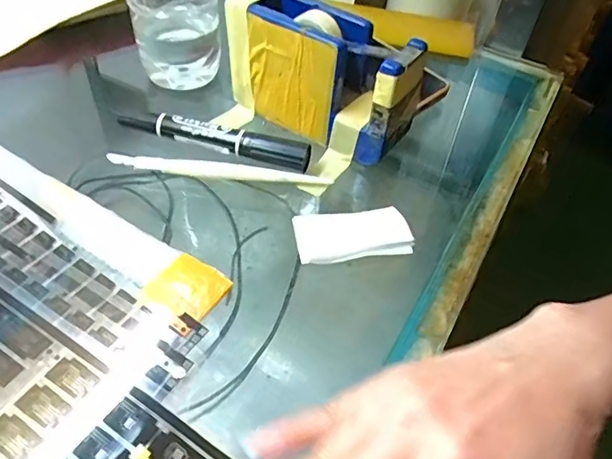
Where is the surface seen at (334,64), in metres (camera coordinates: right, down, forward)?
(0.018, -0.105, 0.330)

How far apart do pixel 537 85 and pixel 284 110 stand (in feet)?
0.810

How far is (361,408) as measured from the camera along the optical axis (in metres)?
0.222

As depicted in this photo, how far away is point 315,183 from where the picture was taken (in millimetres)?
350

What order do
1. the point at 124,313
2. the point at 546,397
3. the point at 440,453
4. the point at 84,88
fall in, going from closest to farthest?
1. the point at 440,453
2. the point at 546,397
3. the point at 124,313
4. the point at 84,88

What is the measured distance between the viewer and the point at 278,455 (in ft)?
0.704

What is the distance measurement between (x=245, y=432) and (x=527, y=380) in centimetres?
25.7

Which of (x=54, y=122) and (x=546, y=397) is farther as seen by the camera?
(x=54, y=122)

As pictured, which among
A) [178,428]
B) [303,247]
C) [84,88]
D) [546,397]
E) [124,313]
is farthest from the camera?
[84,88]

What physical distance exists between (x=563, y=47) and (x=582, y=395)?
59.9 cm

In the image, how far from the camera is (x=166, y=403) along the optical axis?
402 millimetres

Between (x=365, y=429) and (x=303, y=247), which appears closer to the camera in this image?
(x=365, y=429)

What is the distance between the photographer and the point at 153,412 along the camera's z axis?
23.6 centimetres

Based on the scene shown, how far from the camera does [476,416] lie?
199mm

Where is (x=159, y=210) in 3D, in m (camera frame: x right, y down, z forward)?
(-0.153, -0.019, 0.540)

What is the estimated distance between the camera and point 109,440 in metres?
0.227

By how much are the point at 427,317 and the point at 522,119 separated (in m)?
0.228

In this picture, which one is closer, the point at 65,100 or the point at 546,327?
the point at 546,327

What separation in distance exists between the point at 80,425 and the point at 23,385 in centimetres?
3.6

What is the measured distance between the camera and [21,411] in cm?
23.2

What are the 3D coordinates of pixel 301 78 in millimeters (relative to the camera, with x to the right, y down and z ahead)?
(-3, -102, 350)

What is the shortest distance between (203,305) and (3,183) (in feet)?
0.533

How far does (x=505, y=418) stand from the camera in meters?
0.200
